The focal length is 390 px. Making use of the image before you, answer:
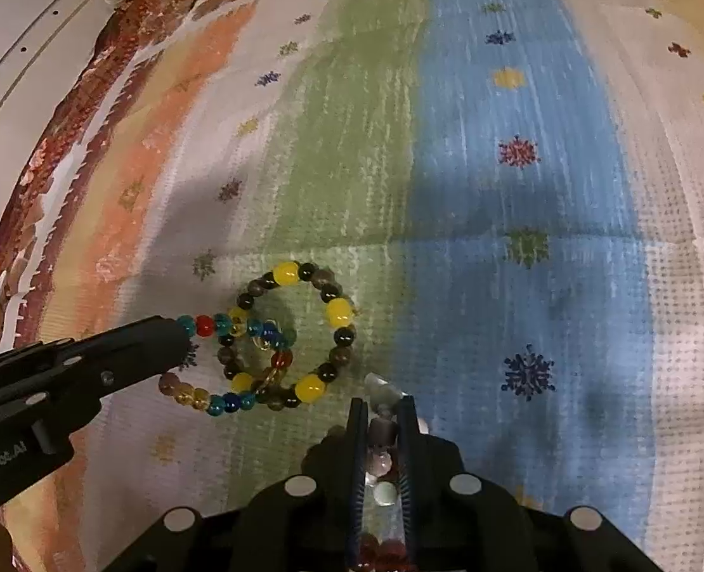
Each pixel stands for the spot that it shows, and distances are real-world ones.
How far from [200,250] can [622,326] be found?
0.25 metres

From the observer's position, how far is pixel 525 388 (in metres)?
0.14

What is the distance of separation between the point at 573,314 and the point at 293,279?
0.454ft

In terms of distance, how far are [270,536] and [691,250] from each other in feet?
0.66

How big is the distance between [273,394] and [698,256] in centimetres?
22.2

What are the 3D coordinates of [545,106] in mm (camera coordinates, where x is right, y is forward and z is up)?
(110, 190, 108)

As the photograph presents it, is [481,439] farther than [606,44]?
No

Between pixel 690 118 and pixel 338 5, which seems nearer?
pixel 690 118

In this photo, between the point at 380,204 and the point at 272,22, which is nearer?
the point at 380,204

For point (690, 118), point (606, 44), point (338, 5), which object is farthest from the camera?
point (338, 5)

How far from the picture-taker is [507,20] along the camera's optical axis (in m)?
0.23

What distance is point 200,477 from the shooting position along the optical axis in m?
0.18

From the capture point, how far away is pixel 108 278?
0.28 m

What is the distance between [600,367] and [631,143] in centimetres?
12.6

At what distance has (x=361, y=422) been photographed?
0.10m

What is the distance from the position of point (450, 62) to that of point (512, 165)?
10.5 centimetres

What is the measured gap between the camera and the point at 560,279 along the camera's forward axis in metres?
0.15

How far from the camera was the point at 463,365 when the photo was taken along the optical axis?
158 millimetres

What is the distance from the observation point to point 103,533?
0.623 feet

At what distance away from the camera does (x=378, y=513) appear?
0.15m

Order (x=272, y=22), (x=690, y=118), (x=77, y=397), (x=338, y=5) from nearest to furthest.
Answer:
(x=77, y=397) → (x=690, y=118) → (x=338, y=5) → (x=272, y=22)

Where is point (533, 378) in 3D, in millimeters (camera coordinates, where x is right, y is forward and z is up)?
(74, 144, -37)

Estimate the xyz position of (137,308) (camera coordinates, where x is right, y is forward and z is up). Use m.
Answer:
(-0.156, 0.253, -0.013)
